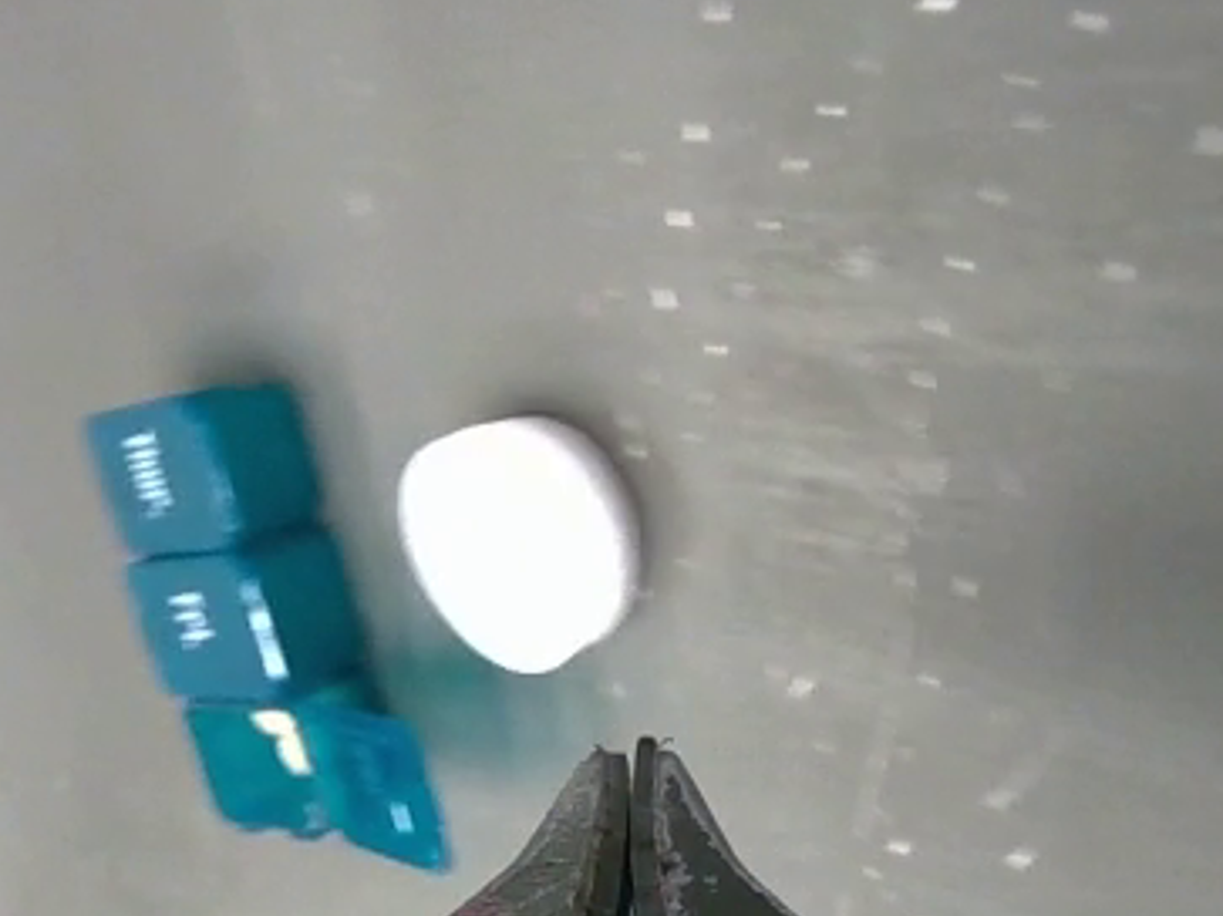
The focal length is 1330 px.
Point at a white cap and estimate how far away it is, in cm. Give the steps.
Location: (513, 510)
Edges: (469, 428), (580, 651)
Apparent size = sqrt((580 - 469)**2 + (651 - 428)**2) = 249 px
True size ~ 3.9 cm
Depth = focal length * true size / apparent size = 1330 * 3.9 / 249 = 20.8 cm
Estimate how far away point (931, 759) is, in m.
0.189
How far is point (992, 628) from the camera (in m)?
0.176
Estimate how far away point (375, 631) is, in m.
0.256
